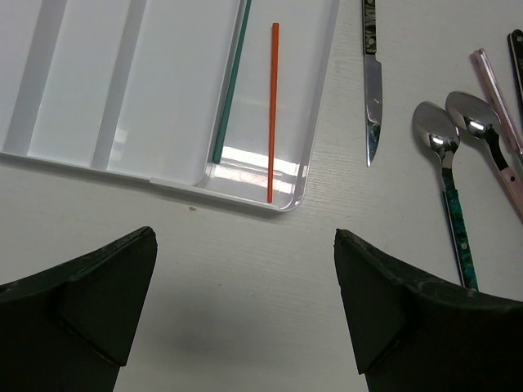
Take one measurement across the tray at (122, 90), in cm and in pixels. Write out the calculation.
Physical size ~ 28.7 cm
Edges: (28, 53), (318, 107)
Size in pixels = sqrt((318 - 28)**2 + (107 - 53)**2) = 295 px
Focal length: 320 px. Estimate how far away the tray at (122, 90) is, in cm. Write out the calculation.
Distance = focal length * physical size / size in pixels = 320 * 28.7 / 295 = 31.1 cm
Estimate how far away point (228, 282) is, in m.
0.314
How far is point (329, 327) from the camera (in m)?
0.315
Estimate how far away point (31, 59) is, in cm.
30.4
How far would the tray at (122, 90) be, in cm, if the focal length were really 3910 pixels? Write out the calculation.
Distance = focal length * physical size / size in pixels = 3910 * 28.7 / 295 = 380.4 cm
